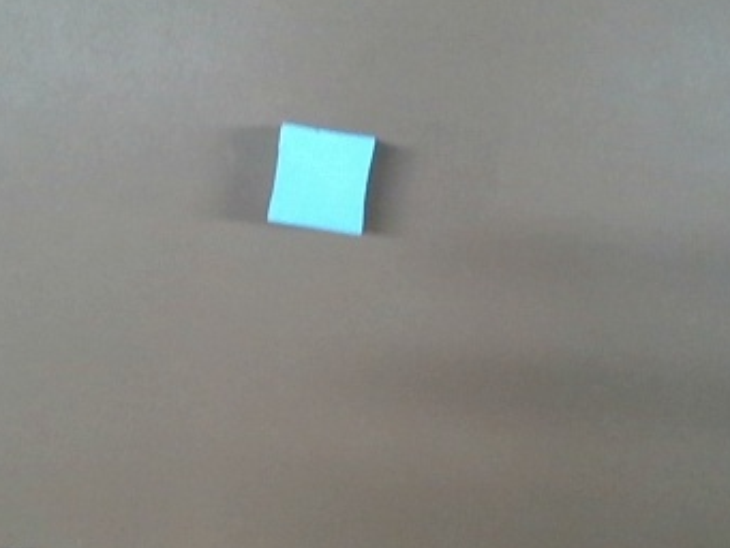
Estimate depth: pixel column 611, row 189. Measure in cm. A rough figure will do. 58
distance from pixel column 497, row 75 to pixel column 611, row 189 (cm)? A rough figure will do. 11
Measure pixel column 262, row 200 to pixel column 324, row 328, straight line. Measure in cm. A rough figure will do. 10
